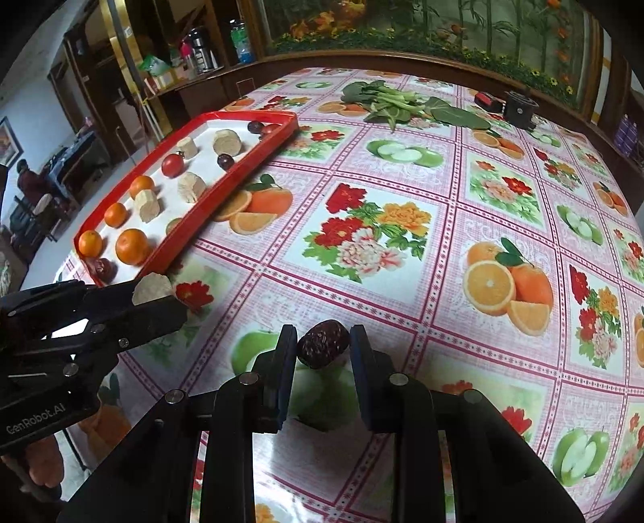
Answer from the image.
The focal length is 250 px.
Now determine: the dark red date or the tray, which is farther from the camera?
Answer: the tray
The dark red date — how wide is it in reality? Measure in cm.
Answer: 2.8 centimeters
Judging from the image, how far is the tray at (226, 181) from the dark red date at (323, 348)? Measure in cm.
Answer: 17.6 centimeters
